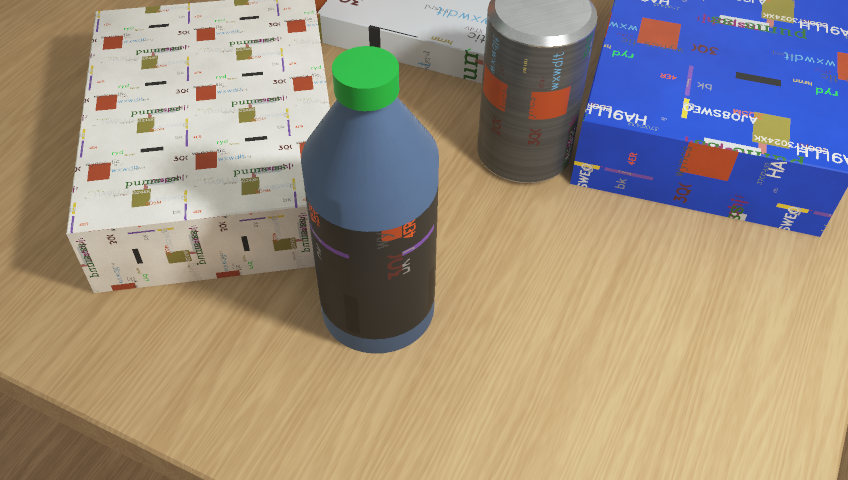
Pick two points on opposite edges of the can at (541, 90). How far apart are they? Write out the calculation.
Physical span ~ 6.3 cm
Edges: (482, 86), (582, 93)
Apparent span = sqrt((582 - 482)**2 + (93 - 86)**2) = 100 px
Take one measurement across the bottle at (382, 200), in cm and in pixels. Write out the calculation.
Physical span ~ 6.5 cm
Edges: (306, 200), (437, 200)
Apparent span = 437 - 306 = 131 px
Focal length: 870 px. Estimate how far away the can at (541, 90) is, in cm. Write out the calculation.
Distance from the camera = focal length * physical span / apparent span = 870 * 6.3 / 100 = 54.8 cm
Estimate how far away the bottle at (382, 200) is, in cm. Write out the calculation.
Distance from the camera = focal length * physical span / apparent span = 870 * 6.5 / 131 = 43.2 cm
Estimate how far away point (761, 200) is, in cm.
55.9
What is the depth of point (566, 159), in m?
0.594
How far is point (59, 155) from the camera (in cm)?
61.1
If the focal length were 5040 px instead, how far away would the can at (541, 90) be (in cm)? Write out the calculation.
Distance from the camera = focal length * physical span / apparent span = 5040 * 6.3 / 100 = 317.5 cm
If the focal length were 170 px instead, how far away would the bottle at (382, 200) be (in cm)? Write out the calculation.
Distance from the camera = focal length * physical span / apparent span = 170 * 6.5 / 131 = 8.4 cm
